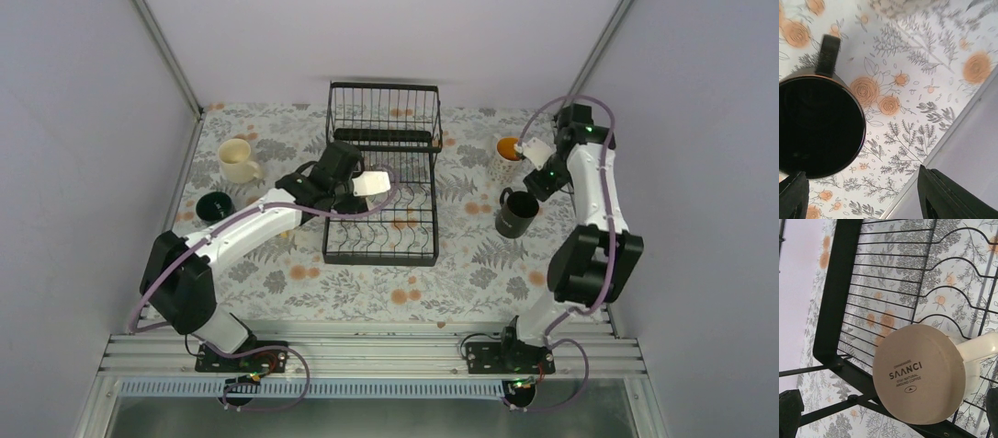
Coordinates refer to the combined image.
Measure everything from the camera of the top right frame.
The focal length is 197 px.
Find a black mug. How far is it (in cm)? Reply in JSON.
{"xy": [810, 125], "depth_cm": 23.7}
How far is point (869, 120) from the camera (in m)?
0.27
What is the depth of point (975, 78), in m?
0.29
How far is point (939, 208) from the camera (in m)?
0.08
